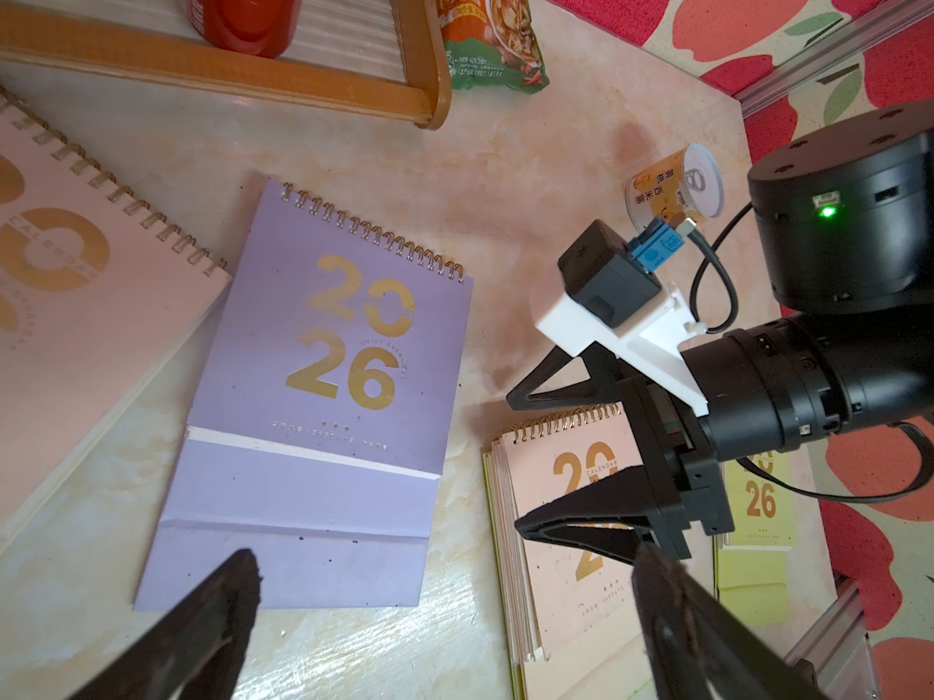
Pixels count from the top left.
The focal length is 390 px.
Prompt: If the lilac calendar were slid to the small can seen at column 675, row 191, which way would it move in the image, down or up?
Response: Up

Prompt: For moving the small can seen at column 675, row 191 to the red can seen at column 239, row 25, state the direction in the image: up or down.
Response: Up

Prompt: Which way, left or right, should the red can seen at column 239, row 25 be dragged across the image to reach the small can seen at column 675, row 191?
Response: Right

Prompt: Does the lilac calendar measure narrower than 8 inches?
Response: Yes

